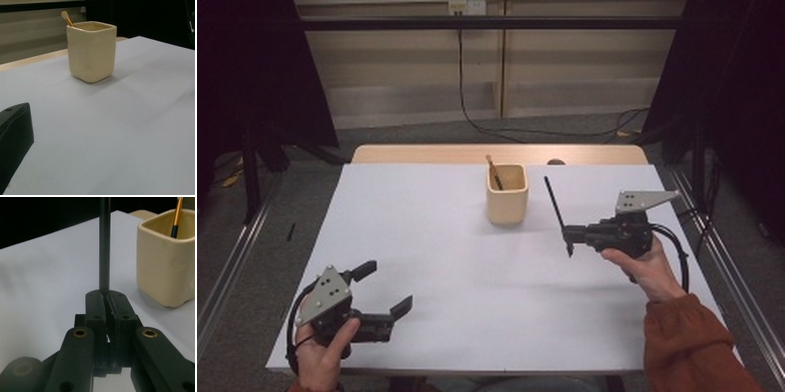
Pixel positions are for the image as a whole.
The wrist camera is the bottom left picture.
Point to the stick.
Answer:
(103, 242)

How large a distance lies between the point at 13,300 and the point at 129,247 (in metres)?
0.280

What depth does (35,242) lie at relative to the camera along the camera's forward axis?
0.524 m

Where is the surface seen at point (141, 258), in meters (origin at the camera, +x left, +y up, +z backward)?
(-0.063, 0.051, -0.254)

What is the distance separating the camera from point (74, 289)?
1.086 ft

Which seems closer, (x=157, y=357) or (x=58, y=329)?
(x=157, y=357)

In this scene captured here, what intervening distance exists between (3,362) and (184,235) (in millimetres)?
315

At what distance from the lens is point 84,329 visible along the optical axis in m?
0.071

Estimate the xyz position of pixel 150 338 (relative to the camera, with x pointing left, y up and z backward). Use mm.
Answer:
(-20, -17, -68)

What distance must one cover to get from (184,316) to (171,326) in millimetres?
25

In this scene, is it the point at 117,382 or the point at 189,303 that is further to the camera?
the point at 189,303

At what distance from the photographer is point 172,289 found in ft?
0.773

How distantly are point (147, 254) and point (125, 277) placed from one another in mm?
100

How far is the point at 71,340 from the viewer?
0.064m

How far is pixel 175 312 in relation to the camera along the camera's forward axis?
26.0 centimetres

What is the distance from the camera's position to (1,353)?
246 mm

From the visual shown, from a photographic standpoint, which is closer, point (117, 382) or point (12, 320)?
point (117, 382)

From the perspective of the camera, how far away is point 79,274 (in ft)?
1.195
